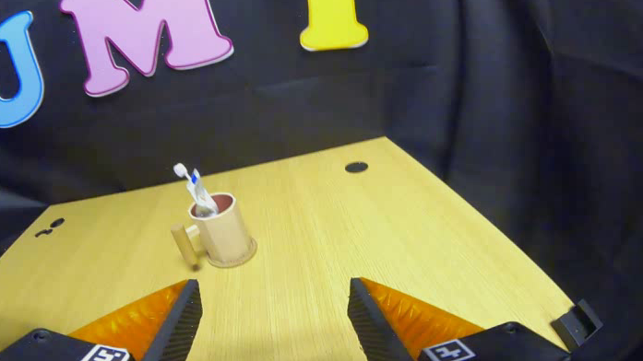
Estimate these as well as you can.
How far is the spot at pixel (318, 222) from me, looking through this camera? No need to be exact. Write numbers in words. five hundred twenty-one millimetres
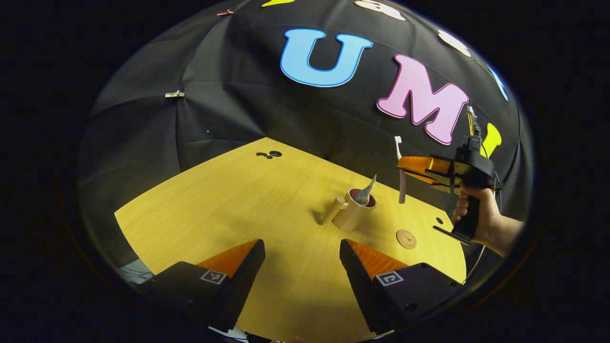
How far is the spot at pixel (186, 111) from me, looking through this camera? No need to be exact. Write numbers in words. four hundred sixty-one millimetres
